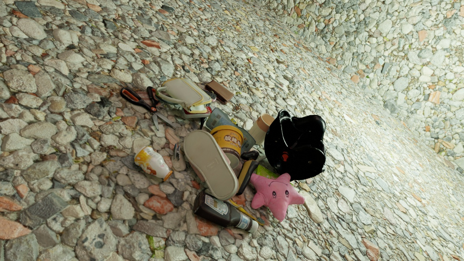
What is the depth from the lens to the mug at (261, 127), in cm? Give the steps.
Edge pixels: (270, 115), (255, 144)
True size across the view ≈ 13.1 cm
Apparent size = sqrt((270 - 255)^2 + (144 - 115)^2) = 33 px
Focal length ≈ 330 px
Distance = focal length * true size / apparent size = 330 * 13.1 / 33 = 131.0 cm
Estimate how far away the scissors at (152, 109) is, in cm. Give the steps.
Edge pixels: (121, 89), (174, 127)
True size across the view ≈ 22.7 cm
Apparent size = sqrt((174 - 121)^2 + (127 - 89)^2) = 65 px
Distance = focal length * true size / apparent size = 330 * 22.7 / 65 = 115.2 cm
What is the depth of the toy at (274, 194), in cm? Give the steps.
Edge pixels: (252, 200), (304, 200)
True size across the view ≈ 17.3 cm
Apparent size = 304 - 252 = 52 px
Distance = focal length * true size / apparent size = 330 * 17.3 / 52 = 109.8 cm
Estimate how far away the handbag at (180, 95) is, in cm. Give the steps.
Edge pixels: (156, 88), (206, 112)
True size across the view ≈ 19.5 cm
Apparent size = sqrt((206 - 156)^2 + (112 - 88)^2) = 55 px
Distance = focal length * true size / apparent size = 330 * 19.5 / 55 = 117.0 cm
